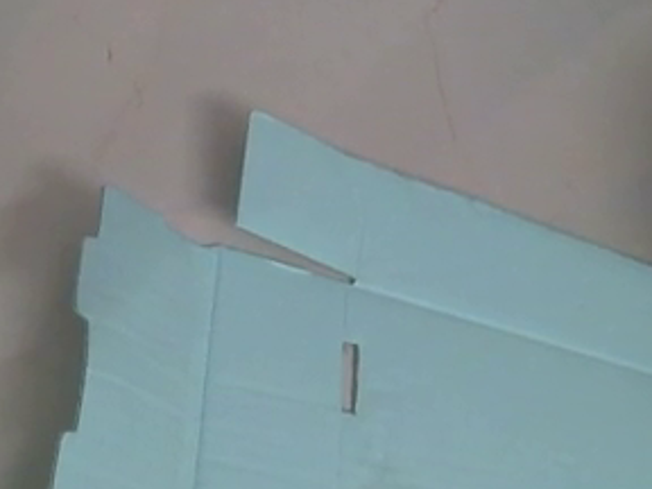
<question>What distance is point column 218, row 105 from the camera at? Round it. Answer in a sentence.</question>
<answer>I'd say 10 inches.</answer>
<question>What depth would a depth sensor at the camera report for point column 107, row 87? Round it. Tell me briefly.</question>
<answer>9 inches or so.</answer>
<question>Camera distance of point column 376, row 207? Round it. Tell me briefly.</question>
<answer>Roughly 11 inches.</answer>
